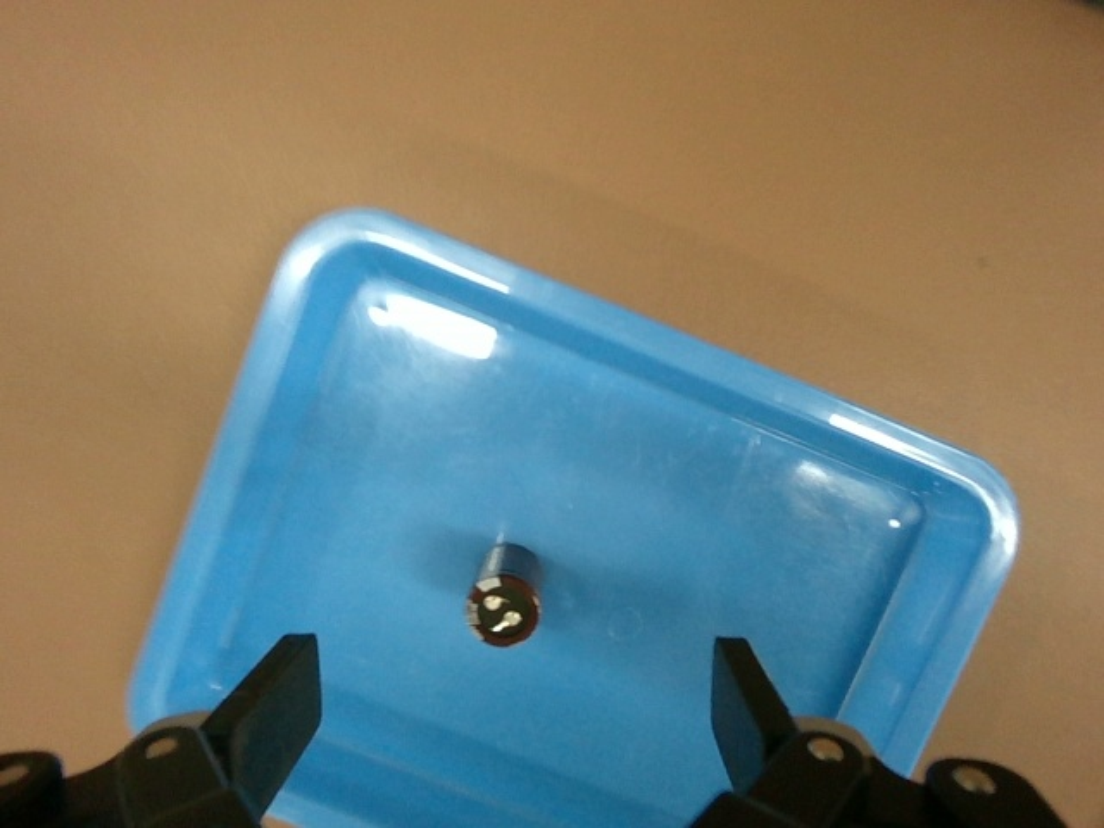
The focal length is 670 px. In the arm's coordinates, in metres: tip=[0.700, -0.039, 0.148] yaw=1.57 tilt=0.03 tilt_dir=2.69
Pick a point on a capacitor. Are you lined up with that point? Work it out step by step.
Capacitor: at (504, 594)
Where the gripper would land: (531, 538)
Offset right in the image ≈ -0.009 m
Offset up in the image ≈ -0.011 m
Image right, in the arm's axes = (cos(yaw), sin(yaw)) = (cos(1.57), sin(1.57)) = (0.001, 1.000)
Image up, in the arm's axes = (-sin(yaw), cos(yaw)) = (-1.000, 0.001)
Move = offset right × image right + offset up × image up = -0.009 × (0.001, 1.000) + (-0.011) × (-1.000, 0.001) = (0.011, -0.009) m
New position = tip + move = (0.700, -0.039) + (0.011, -0.009) = (0.711, -0.048) m
Length of the move = √(0.011² + (-0.009)²) = 0.014 m
Lined up (within 0.02 m)? 0.014 < 0.02, so yes
